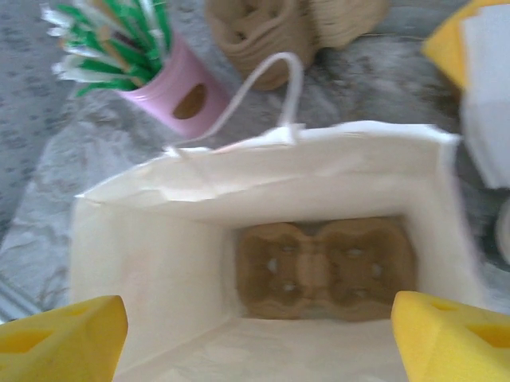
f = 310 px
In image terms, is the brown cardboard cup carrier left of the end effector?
No

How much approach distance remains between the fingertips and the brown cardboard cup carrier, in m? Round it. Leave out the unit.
0.21

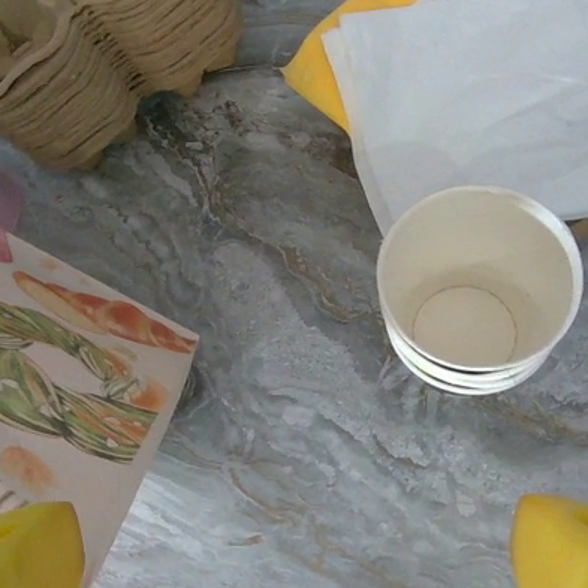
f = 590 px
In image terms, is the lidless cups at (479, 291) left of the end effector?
No

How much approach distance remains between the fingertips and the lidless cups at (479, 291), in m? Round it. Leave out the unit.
0.26

